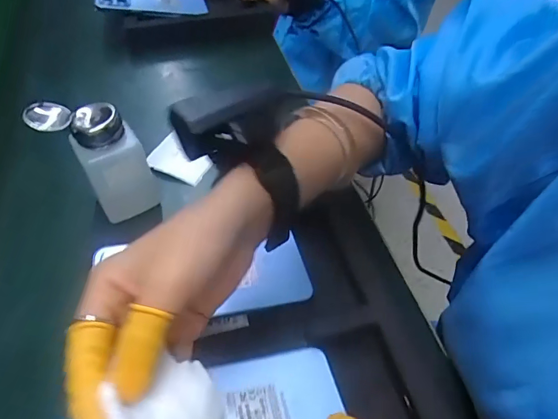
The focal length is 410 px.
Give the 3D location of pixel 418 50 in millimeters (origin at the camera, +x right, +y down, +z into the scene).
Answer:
(99, -113, 295)

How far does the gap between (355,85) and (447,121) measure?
84 millimetres

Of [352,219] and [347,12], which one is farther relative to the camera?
[347,12]

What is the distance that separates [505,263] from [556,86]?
0.10 meters

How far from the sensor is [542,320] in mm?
210

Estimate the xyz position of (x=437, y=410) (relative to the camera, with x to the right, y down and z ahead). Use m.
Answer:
(0.099, 0.125, 0.258)

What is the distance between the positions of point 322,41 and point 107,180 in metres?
0.51

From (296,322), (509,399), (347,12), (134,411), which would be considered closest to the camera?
(134,411)

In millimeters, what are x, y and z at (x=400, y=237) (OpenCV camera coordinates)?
(413, 95, 1399)

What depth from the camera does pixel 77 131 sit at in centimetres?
33.5

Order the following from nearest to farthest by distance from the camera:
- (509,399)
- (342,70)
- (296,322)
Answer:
(509,399), (296,322), (342,70)

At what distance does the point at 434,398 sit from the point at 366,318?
0.220ft

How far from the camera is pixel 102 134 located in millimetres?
340

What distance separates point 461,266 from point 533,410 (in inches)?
7.15

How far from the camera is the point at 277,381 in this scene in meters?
0.28

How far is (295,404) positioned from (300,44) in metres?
0.67

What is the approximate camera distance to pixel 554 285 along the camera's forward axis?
0.680ft

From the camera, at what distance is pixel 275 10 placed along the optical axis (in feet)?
2.17

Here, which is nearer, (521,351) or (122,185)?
(521,351)

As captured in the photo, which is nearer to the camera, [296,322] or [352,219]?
[296,322]

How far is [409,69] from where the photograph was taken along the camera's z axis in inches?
11.37

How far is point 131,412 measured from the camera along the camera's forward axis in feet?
0.58

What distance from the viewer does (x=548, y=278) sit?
0.21 m
